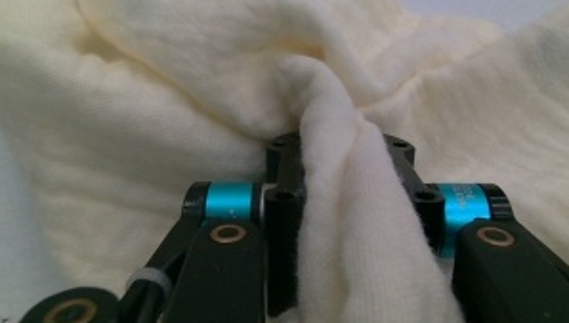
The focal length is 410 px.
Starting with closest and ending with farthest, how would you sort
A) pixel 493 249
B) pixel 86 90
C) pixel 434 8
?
pixel 493 249, pixel 86 90, pixel 434 8

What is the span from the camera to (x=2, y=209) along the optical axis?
11.3cm

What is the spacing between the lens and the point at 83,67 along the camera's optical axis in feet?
0.31

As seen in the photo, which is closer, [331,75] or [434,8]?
[331,75]

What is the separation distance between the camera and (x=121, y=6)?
0.10m

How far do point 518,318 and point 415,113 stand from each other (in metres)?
0.06

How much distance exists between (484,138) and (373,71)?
0.112ft

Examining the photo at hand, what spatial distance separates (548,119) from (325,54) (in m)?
0.06

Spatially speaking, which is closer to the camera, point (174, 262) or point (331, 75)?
point (174, 262)

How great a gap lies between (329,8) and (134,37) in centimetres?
5.2

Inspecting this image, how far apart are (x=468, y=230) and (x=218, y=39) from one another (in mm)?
68

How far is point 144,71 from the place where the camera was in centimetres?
9.8

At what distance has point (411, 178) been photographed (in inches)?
3.31

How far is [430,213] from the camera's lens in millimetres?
78

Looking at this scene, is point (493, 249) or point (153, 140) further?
point (153, 140)

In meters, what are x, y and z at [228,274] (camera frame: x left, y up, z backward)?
(0.008, -0.017, -0.063)

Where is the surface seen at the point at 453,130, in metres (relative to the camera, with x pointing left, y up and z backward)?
(-0.044, 0.008, -0.107)

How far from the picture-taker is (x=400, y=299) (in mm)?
64

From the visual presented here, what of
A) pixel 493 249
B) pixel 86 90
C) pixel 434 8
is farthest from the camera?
pixel 434 8

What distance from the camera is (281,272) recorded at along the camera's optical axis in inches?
3.07

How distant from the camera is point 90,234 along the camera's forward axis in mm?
94

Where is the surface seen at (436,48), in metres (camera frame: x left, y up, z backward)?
(-0.042, 0.031, -0.112)

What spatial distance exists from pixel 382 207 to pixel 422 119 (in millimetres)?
42
